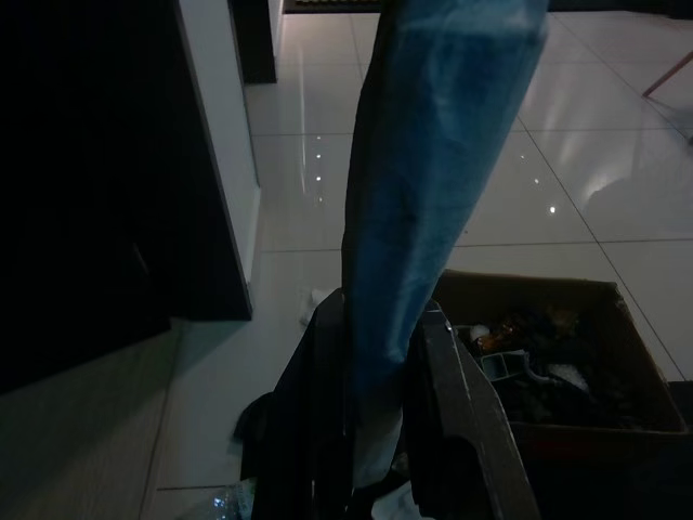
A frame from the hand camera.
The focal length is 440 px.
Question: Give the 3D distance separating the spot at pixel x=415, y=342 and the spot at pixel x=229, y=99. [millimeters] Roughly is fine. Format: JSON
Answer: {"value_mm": 754}

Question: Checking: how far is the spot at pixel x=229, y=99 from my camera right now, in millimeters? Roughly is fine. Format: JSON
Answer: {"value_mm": 734}

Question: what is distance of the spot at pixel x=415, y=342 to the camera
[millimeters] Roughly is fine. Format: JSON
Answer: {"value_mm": 72}

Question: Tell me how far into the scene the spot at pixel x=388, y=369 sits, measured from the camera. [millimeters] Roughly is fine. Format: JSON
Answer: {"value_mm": 74}

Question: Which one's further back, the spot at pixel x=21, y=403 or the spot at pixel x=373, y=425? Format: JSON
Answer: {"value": "spot at pixel x=21, y=403"}

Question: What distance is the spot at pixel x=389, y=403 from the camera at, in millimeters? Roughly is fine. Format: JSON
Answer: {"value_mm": 79}

